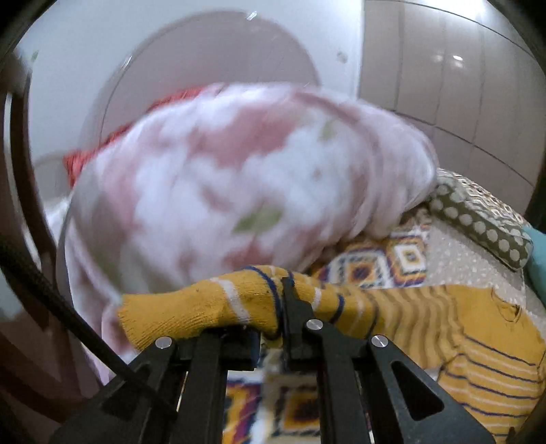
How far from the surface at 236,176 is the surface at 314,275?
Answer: 202 millimeters
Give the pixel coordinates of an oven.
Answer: not in view
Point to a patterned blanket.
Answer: 375,262
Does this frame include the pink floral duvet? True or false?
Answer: true
